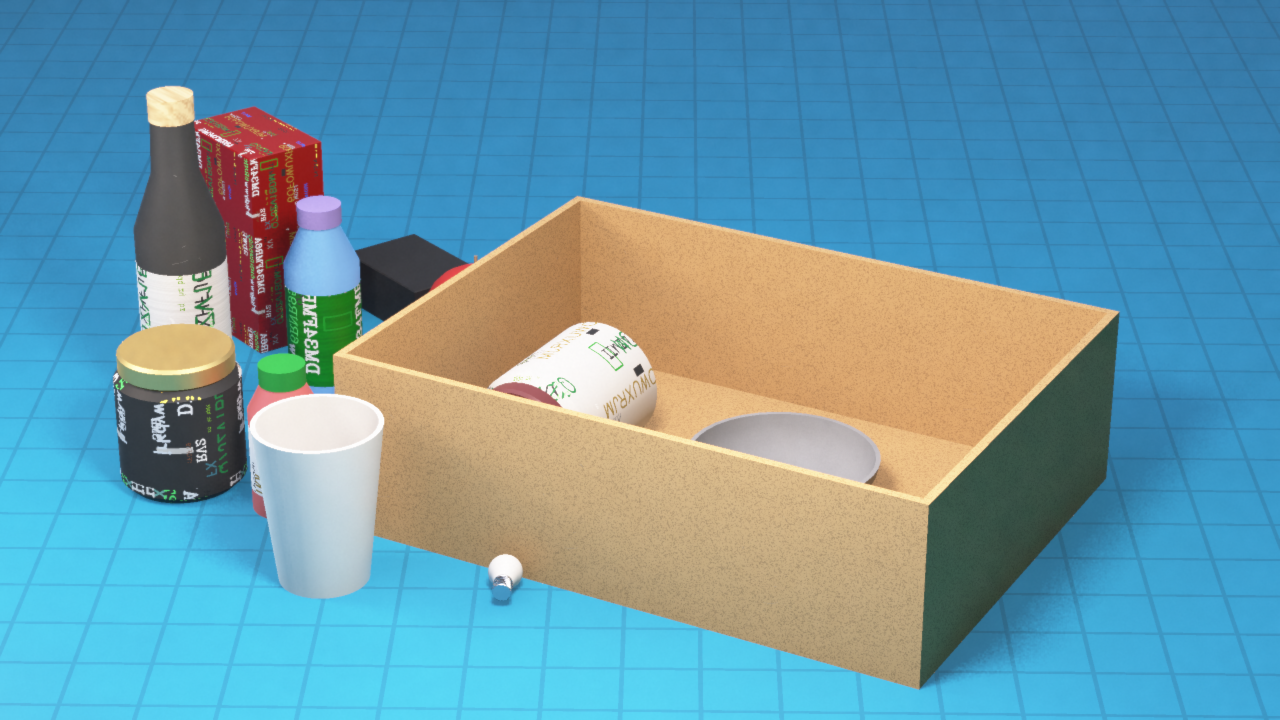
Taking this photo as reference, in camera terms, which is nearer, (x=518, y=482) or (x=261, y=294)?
(x=518, y=482)

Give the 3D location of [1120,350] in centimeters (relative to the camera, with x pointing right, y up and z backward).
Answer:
(34.5, 0.7, -207.4)

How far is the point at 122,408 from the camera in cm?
184.1

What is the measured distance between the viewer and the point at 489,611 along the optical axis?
1.736m

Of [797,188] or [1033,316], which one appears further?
[797,188]

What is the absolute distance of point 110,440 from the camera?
6.365 ft

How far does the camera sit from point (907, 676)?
5.438 ft

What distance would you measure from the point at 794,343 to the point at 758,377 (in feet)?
0.137

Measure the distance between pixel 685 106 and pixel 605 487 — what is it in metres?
0.869

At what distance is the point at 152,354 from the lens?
1.839 m

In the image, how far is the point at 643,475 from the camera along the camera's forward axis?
66.81 inches

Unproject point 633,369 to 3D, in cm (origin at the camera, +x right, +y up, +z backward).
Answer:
(-0.4, -0.6, -188.4)

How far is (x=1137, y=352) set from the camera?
2.071 m

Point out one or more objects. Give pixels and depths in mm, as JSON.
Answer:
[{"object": "cup", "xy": [320, 489], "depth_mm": 1707}, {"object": "bottle", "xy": [179, 225], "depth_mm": 1892}]

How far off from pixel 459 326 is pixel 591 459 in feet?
0.733

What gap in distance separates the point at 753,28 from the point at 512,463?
3.488 ft

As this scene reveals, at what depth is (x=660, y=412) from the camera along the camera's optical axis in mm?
1974

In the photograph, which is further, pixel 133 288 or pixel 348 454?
pixel 133 288
